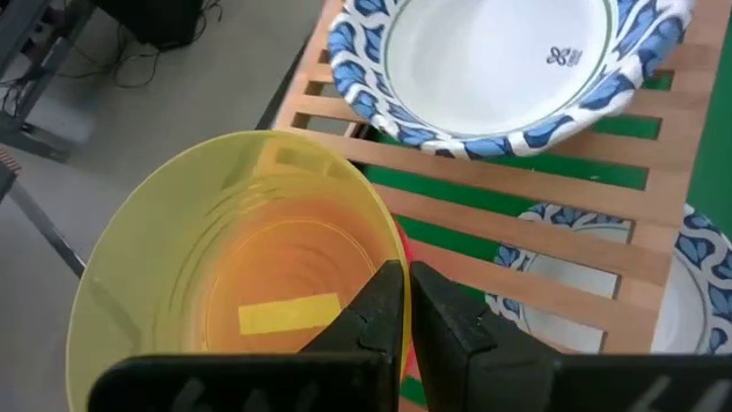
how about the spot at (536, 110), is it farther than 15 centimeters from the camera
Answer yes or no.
yes

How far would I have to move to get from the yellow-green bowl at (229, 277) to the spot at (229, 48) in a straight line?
83.4 inches

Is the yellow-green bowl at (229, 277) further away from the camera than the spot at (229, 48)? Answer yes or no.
no

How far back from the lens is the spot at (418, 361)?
3.5 inches

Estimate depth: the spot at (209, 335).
6.3 inches

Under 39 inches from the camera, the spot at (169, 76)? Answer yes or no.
no

